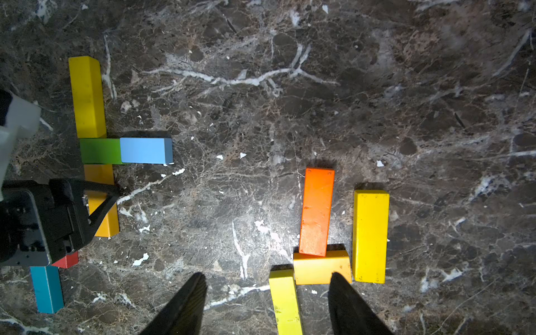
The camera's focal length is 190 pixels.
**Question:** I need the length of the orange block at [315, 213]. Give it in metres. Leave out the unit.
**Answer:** 0.089

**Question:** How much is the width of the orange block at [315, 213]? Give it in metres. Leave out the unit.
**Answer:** 0.029

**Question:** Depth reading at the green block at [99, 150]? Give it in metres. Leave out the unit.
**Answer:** 0.235

